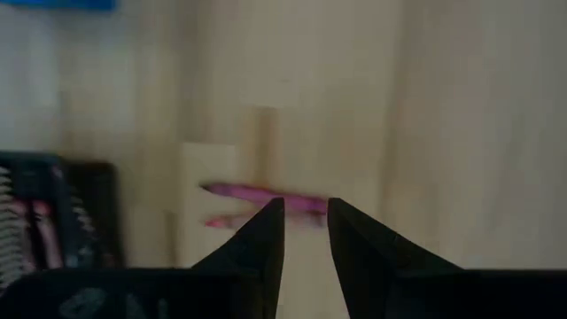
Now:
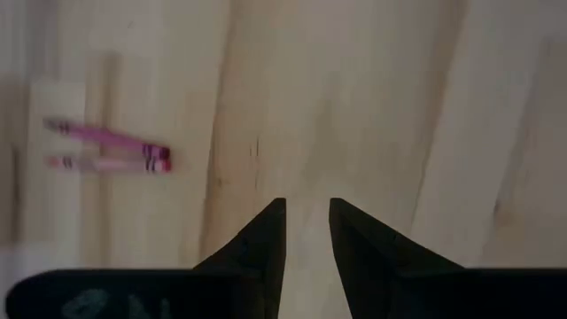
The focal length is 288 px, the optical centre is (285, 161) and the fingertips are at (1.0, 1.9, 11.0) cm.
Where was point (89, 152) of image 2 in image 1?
[247, 211]
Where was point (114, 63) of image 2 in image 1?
[269, 118]
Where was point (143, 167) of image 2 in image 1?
[307, 222]
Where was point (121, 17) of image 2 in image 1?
[275, 70]
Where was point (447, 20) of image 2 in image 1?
out of view
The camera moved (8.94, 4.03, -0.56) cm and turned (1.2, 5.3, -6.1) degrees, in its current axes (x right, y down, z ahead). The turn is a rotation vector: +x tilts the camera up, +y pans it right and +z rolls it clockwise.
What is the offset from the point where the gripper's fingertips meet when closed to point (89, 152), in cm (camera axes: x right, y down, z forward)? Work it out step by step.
Same point in image 1: (247, 211)
Lens distortion: small
Without the rotation = (247, 211) rotated by (-1.2, -5.3, 6.1) degrees = (214, 212)
Parallax in x = 214 - 89 = 125 px
Pixels from centre = 214 - 285 = -71 px
Depth = (focal length * move right - pixels from centre * move ahead) / parallax = (288 * 8.94 - (-71) * (-0.56)) / 125 = (2574.72 - 39.76) / 125 = 2534.96 / 125 = 20.3 cm
Right of the camera: about -14.0 cm
Down from the camera: about -0.6 cm
Offset = (right, down, depth) - fingertips = (-14.0, -0.6, 20.3) - (1.0, 1.9, 11.0) = (-15.0, -2.5, 9.3) cm
Between the fingers? no
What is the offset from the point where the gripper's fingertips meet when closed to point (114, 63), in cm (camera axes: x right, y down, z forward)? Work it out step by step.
Same point in image 1: (269, 118)
Lens distortion: small
Without the rotation = (269, 118) rotated by (-1.2, -5.3, 6.1) degrees = (247, 121)
Parallax in x = 247 - 114 = 133 px
Pixels from centre = 247 - 285 = -38 px
Depth = (focal length * move right - pixels from centre * move ahead) / parallax = (288 * 8.94 - (-38) * (-0.56)) / 133 = (2574.72 - 21.28) / 133 = 2553.44 / 133 = 19.2 cm
Right of the camera: about -11.5 cm
Down from the camera: about -6.7 cm
Offset = (right, down, depth) - fingertips = (-11.5, -6.7, 19.2) - (1.0, 1.9, 11.0) = (-12.5, -8.6, 8.2) cm
Between the fingers? no
